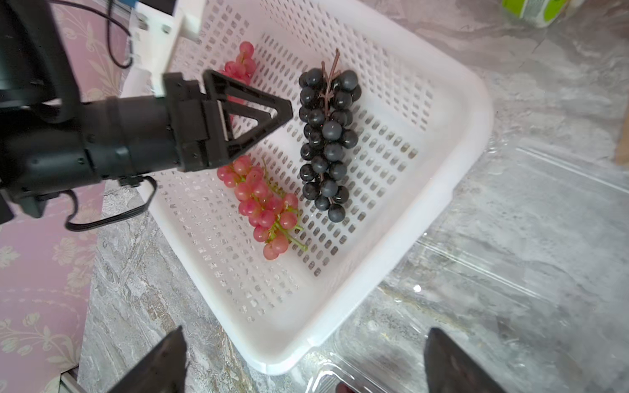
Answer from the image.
- Give the depth of the spot at (113, 149) relative to the camera. No need to be exact.
- 19 cm.
- What's the camera depth reading for the spot at (556, 306)? No need to be exact.
- 24 cm.
- Distance of the spot at (81, 52) from the lens? No need to be exact.
- 50 cm.
- Which one is closer to the lens, the spot at (5, 53) or the spot at (483, 64), in this image?
- The spot at (5, 53).
